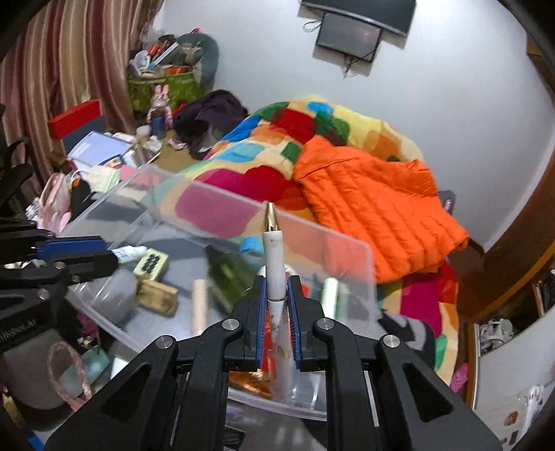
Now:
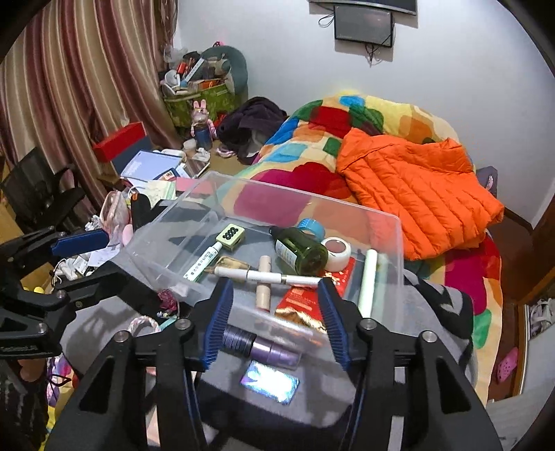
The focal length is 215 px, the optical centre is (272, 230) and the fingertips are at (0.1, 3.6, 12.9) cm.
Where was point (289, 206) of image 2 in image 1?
[235, 215]
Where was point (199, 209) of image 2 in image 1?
[134, 207]
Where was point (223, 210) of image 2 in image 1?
[160, 213]
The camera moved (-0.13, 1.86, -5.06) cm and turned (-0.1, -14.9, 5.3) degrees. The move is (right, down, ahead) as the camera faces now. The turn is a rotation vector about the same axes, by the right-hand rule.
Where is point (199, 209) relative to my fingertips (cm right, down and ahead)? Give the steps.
Same point in image 1: (134, 207)
Lens distortion: too large to triangulate
Depth ≈ 28.0 cm
Right of the camera ≈ -9.9 cm
Down from the camera ≈ -2.9 cm
Offset = (right, down, depth) - fingertips = (-9.9, -2.9, 28.0) - (0.1, 3.6, 12.9) = (-10.0, -6.5, 15.1) cm
Would closing now pinch that exact spot? no
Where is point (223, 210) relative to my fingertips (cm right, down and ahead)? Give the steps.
Same point in image 1: (160, 213)
Lens distortion: noticeable, but triangulation still works here
Corrected for the turn = (160, 213) rotated by (0.1, 14.9, -5.3) degrees = (223, 221)
Parallax in y = 221 - 210 = 11 px
Pixels from centre = 221 - 230 = -9 px
Depth = (focal length · move down - pixels from centre · move ahead) / parallax = (215 · 1.86 - (-9) · (-5.06)) / 11 = (399.9 - 45.54) / 11 = 354.36 / 11 = 32.2 cm
Right of the camera ≈ -7.5 cm
Down from the camera ≈ -3.1 cm
Offset = (right, down, depth) - fingertips = (-7.5, -3.1, 32.2) - (0.1, 3.6, 12.9) = (-7.6, -6.7, 19.3) cm
Would closing now pinch that exact spot? no
